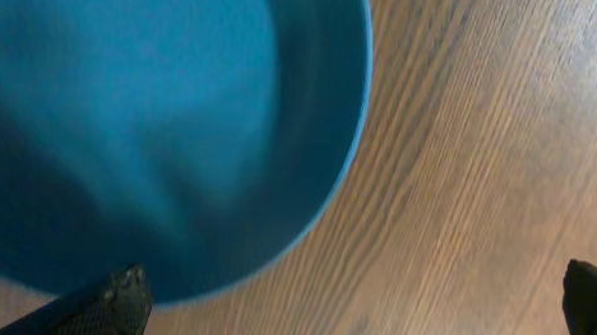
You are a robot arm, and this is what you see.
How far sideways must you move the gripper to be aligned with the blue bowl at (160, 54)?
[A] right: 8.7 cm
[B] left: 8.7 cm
B
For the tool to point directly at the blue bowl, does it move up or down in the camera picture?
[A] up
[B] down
A
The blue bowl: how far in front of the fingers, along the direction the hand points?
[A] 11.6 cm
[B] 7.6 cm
A
